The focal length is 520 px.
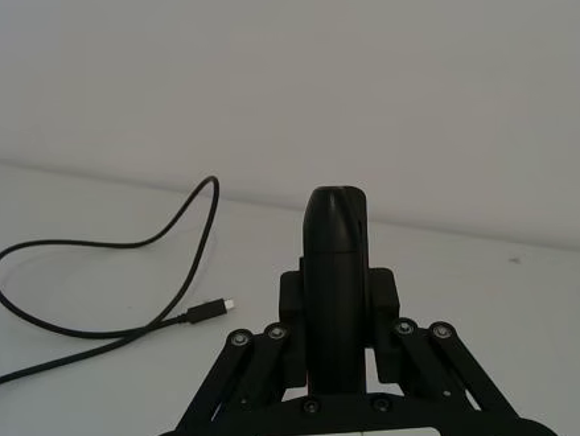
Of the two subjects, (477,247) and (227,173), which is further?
(227,173)

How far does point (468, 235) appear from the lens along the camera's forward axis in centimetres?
54.0

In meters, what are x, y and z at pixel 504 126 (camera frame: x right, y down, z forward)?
(0.217, -0.093, 0.509)

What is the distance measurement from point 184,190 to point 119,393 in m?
0.294

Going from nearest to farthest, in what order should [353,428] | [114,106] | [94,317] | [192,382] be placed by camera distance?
[353,428] → [192,382] → [94,317] → [114,106]

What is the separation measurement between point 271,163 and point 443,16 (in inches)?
9.51

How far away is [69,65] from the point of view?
587 millimetres

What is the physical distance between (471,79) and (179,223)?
13.08 inches

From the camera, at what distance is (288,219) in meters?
0.559

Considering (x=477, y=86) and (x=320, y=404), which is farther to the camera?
(x=477, y=86)

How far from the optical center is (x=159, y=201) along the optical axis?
0.590 meters

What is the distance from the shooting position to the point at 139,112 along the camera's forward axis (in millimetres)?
598

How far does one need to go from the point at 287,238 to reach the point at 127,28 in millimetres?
281

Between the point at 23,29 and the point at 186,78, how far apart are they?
195 mm

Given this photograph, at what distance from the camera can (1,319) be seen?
439 millimetres

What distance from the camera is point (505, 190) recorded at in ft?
1.787

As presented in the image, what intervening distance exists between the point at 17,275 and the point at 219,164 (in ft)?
0.775

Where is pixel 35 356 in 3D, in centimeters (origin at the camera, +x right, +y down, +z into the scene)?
(-19.2, 10.4, 40.9)

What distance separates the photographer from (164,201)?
591mm

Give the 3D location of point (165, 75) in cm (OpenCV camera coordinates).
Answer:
(-13.6, -15.6, 56.7)

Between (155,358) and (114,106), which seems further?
(114,106)

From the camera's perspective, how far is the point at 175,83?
56.9cm

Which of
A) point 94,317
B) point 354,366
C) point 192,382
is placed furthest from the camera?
point 94,317
